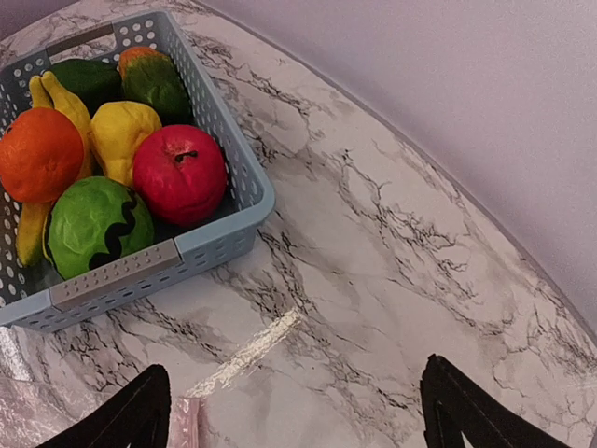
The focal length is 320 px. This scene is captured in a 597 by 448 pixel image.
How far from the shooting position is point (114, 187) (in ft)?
0.609

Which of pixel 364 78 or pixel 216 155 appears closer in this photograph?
pixel 216 155

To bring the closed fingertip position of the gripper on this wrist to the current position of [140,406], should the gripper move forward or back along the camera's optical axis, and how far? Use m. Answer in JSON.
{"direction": "back", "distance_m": 0.018}

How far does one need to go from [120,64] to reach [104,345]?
27.2 centimetres

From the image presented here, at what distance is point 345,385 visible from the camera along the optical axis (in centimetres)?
21.8

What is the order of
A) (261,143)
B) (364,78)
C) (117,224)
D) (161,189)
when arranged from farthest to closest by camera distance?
1. (364,78)
2. (261,143)
3. (161,189)
4. (117,224)

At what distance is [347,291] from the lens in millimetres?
255

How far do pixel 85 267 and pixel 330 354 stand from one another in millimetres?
181

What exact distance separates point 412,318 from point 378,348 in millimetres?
41

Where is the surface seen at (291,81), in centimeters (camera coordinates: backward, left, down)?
(-37.3, -0.1, -17.2)

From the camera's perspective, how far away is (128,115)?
8.80 inches

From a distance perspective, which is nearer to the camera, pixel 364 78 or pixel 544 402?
pixel 544 402

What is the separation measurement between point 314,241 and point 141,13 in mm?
309

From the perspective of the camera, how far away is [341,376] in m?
0.221

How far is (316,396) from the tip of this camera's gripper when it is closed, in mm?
141

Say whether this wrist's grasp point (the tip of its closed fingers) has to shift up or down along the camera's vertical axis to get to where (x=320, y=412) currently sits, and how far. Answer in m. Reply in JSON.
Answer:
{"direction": "down", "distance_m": 0.087}

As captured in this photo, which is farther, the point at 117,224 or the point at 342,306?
the point at 342,306

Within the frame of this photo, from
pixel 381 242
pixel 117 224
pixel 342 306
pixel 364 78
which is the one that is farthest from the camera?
pixel 364 78

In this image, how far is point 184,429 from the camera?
0.185 m

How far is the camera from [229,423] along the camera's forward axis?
193 millimetres

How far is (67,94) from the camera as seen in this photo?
0.747 ft

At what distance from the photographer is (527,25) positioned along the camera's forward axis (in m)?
0.194

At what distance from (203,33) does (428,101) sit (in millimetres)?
331

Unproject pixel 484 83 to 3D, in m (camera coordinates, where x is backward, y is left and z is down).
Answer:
(-0.262, -0.194, -0.138)

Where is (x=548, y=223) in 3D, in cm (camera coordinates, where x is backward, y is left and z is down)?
(-28.1, -28.8, 0.2)

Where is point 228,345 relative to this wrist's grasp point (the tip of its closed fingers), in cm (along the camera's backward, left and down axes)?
(-12.7, 4.7, 3.9)

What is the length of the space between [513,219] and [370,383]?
25.3cm
